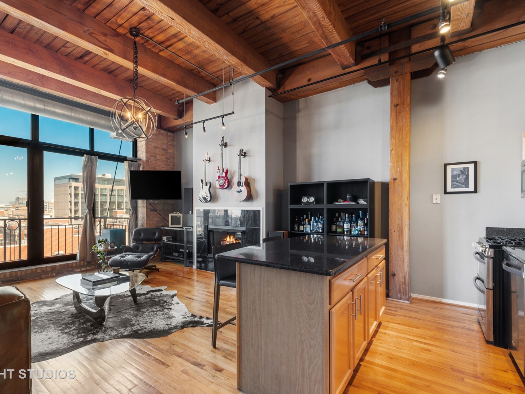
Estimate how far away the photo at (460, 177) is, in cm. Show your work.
Edges: (444, 177), (477, 177)
Real size: about 42.3 cm
Size in pixels = 477 - 444 = 33 px
Focal length: about 250 px
Distance = focal length * real size / size in pixels = 250 * 42.3 / 33 = 320.5 cm
